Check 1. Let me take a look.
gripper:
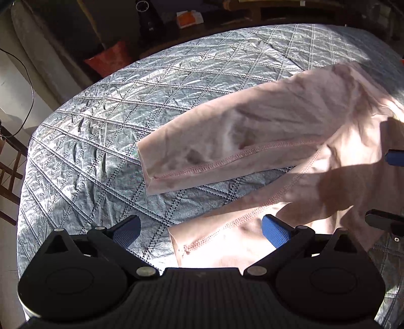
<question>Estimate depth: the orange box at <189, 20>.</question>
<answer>28.8 inches</answer>
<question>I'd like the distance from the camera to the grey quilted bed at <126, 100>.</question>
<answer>12.3 inches</answer>
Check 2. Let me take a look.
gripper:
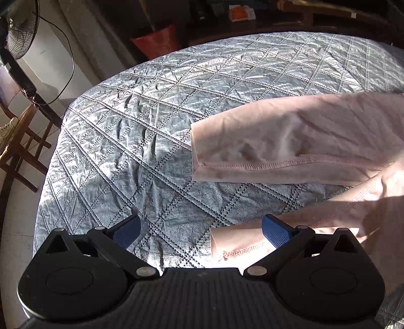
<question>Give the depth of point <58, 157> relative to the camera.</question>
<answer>12.4 inches</answer>
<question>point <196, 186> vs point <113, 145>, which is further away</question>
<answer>point <113, 145></answer>
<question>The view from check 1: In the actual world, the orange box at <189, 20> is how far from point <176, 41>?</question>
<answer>7.5 inches</answer>
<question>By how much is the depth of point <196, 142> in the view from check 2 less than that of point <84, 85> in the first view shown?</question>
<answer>21.5 inches</answer>
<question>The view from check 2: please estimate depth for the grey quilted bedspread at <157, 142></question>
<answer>9.9 inches</answer>
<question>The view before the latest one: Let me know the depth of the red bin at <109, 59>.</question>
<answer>26.1 inches</answer>
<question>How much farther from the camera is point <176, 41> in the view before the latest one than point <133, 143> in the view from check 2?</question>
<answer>17.6 inches</answer>
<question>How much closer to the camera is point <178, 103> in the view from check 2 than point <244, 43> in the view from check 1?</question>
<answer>1.7 inches</answer>
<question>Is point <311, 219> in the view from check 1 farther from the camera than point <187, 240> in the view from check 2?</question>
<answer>no</answer>
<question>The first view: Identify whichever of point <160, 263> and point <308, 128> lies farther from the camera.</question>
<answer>point <308, 128></answer>
